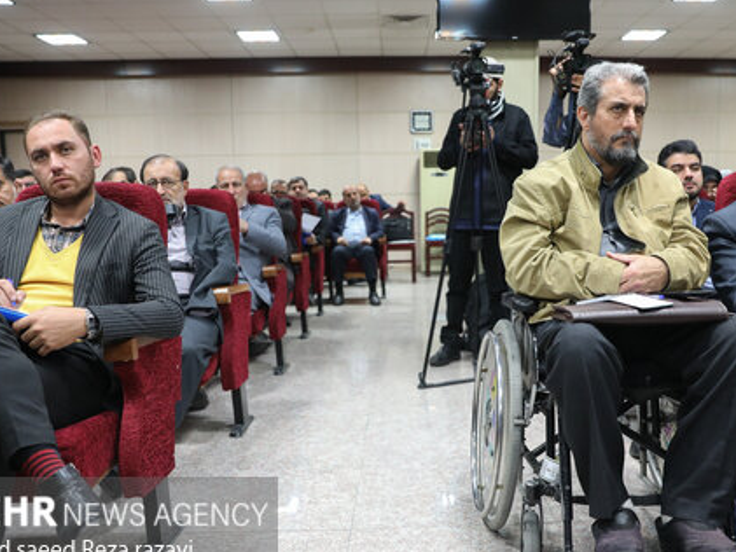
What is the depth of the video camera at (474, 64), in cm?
273.0
